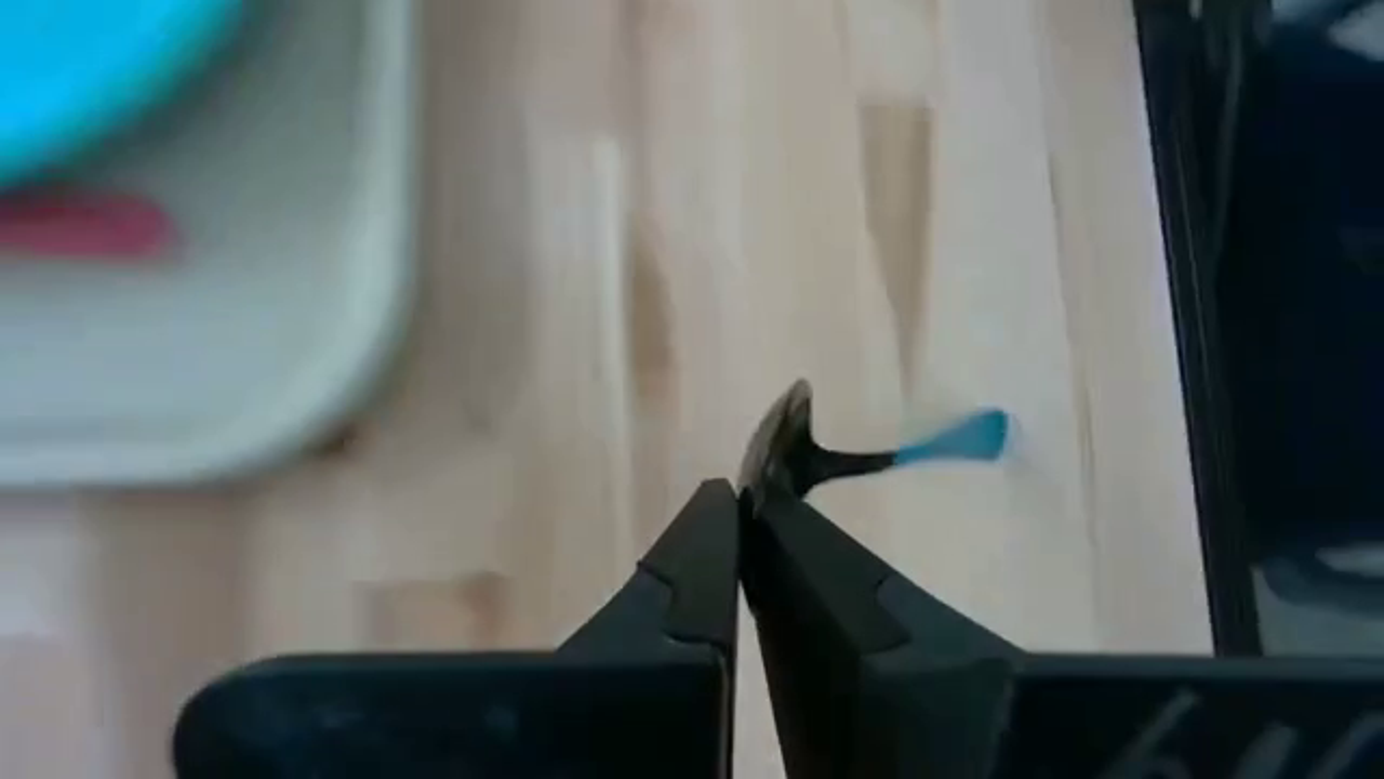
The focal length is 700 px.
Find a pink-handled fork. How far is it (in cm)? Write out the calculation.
Pixel: (76, 223)
Opposite edges: (88, 193), (88, 258)
Size in the image = 258 - 193 = 65 px
Real size: about 2.1 cm
Distance = focal length * real size / size in the image = 700 * 2.1 / 65 = 22.6 cm
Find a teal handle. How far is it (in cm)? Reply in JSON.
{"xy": [952, 442], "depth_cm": 26.6}
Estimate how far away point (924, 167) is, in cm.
27.5
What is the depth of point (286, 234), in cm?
22.7
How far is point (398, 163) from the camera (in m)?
0.23
